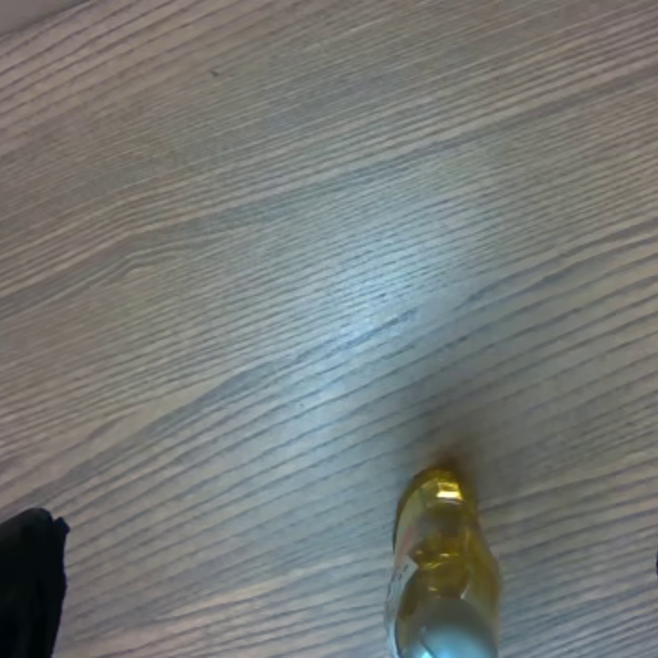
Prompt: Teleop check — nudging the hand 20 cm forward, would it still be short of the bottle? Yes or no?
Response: no

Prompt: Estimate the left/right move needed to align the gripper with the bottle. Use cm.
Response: right 2.3

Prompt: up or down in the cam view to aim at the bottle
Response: down

